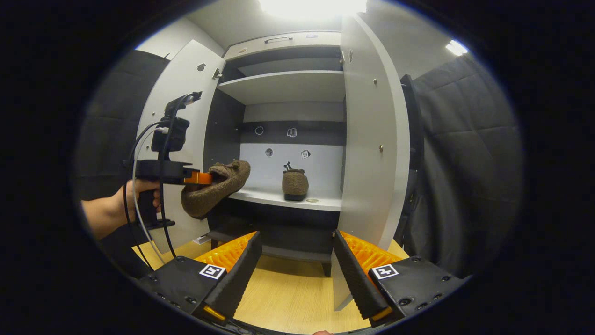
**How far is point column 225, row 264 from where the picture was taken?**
76 mm

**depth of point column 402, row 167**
115 mm

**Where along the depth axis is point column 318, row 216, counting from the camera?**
627 mm

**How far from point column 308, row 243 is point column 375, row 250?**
421 mm

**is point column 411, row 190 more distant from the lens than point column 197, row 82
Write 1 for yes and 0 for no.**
1

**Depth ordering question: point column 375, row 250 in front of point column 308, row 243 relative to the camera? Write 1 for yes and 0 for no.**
1

